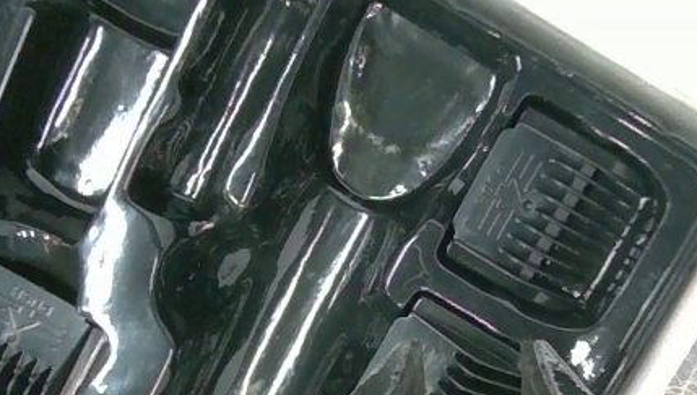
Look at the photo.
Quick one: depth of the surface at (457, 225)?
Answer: 19.2 cm
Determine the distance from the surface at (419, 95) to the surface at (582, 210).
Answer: 5.8 cm
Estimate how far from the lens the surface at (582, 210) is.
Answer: 18.6 cm
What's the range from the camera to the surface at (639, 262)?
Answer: 18.1 cm
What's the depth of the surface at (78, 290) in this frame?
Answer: 20.8 cm
